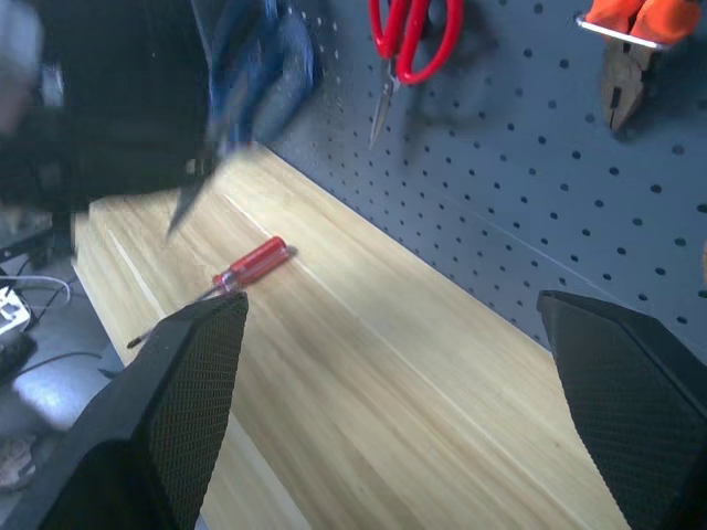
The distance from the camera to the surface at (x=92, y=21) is 7.5 inches.
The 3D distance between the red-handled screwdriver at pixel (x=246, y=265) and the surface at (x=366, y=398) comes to 7.2 inches.
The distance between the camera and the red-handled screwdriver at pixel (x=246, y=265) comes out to 17.3 inches.
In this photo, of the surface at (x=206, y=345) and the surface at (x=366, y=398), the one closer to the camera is the surface at (x=206, y=345).
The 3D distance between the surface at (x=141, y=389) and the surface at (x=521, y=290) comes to 12.9 inches.
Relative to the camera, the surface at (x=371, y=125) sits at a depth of 15.4 inches.
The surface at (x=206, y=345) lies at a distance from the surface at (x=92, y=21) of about 7.4 inches.
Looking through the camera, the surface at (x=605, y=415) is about 3.1 inches away.
